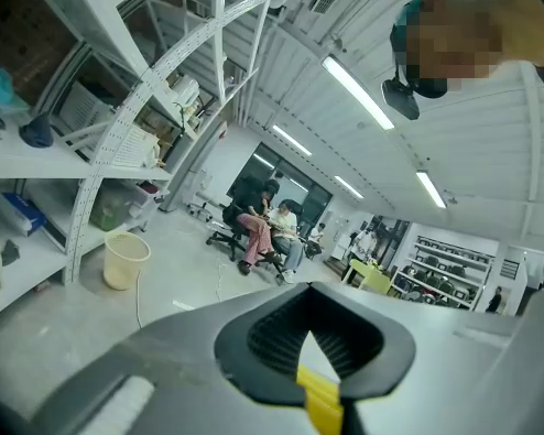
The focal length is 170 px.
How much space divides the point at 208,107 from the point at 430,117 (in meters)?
2.67

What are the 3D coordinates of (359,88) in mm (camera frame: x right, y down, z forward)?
(883, -1364, 1288)

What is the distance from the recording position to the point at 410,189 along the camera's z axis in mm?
2919

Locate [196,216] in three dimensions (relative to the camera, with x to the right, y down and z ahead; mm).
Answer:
(-1266, -2, 2766)

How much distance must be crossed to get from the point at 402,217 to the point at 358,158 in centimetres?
232.2

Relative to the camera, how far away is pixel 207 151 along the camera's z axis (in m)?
2.24

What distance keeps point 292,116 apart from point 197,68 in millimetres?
2715

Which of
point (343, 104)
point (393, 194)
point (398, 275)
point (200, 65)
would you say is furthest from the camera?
point (393, 194)

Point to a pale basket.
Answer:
[122, 259]

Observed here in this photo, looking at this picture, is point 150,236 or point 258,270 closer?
point 150,236

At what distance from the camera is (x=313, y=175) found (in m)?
4.39

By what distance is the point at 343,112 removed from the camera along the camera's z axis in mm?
2244

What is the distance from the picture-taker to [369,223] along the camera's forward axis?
13.633ft

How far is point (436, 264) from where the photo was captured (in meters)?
2.41

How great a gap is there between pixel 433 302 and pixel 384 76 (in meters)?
3.96

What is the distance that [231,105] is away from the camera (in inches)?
139.76

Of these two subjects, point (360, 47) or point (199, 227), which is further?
point (199, 227)

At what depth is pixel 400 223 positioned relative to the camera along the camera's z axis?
3.87m
